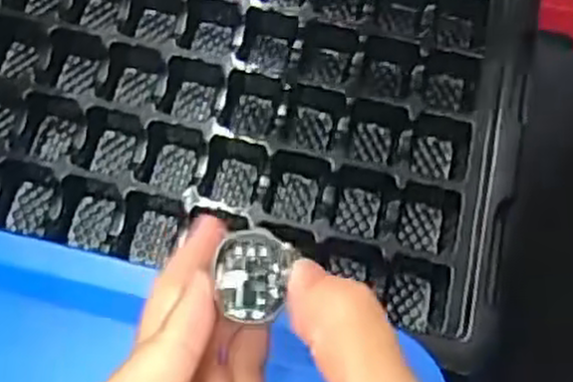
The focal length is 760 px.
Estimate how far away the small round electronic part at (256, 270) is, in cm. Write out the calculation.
Opposite edges: (256, 226), (256, 326)
True size ≈ 3.1 cm
Apparent size = 326 - 226 = 100 px
Depth = focal length * true size / apparent size = 760 * 3.1 / 100 = 23.6 cm
